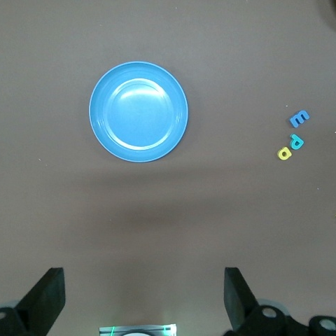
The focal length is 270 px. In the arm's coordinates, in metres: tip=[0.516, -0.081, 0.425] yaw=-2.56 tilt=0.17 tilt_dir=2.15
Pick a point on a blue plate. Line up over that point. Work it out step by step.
Blue plate: pixel (139, 112)
Going straight down, the gripper lands at: (157, 150)
Error right in the picture ≈ -0.037 m
Error up in the picture ≈ 0.079 m
Picture right, in the arm's axes = (cos(yaw), sin(yaw)) = (cos(-2.56), sin(-2.56)) = (-0.836, -0.549)
Picture up, in the arm's axes = (-sin(yaw), cos(yaw)) = (0.549, -0.836)
Move = error right × picture right + error up × picture up = -0.037 × (-0.836, -0.549) + 0.079 × (0.549, -0.836) = (0.074, -0.046) m
Goal = tip + move = (0.516, -0.081) + (0.074, -0.046) = (0.590, -0.127) m
Distance to move = √(0.074² + (-0.046)²) = 0.087 m
Already lined up (within 0.02 m)? 0.087 ≥ 0.02, so no
